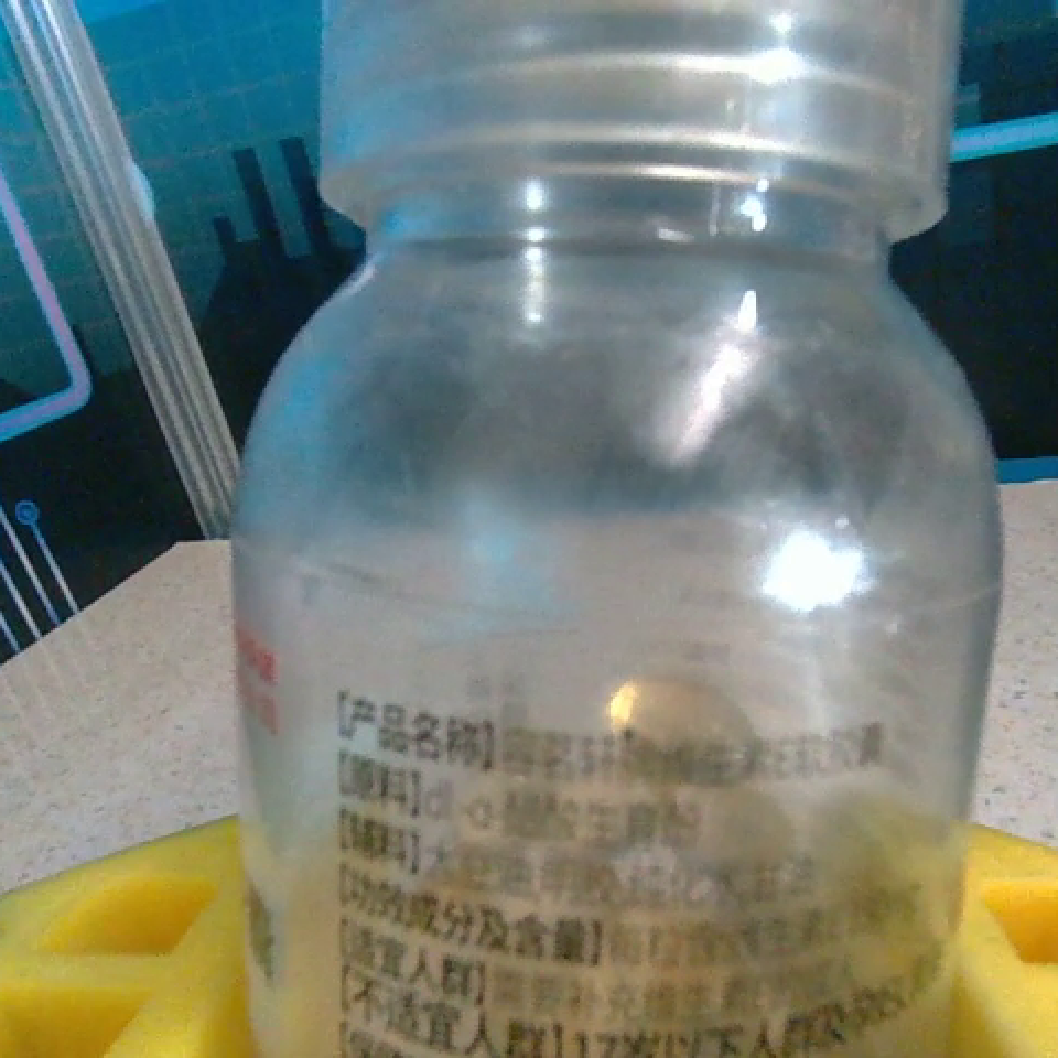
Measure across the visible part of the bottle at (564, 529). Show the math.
True span ≈ 5.1 cm
Edges: (234, 529), (999, 529)
Apparent span = 999 − 234 = 765 px
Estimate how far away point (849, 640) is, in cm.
4.9
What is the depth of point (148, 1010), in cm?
5.5
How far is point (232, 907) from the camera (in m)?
0.07
